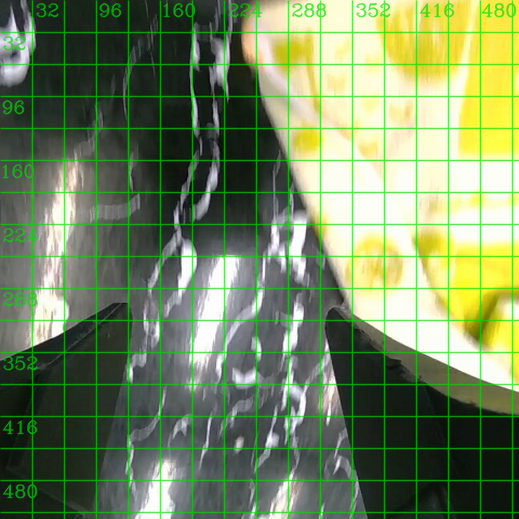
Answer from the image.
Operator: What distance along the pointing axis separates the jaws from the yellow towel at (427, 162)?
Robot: Approx. 0.096 m
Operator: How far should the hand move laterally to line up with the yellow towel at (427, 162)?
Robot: 0.100 m right
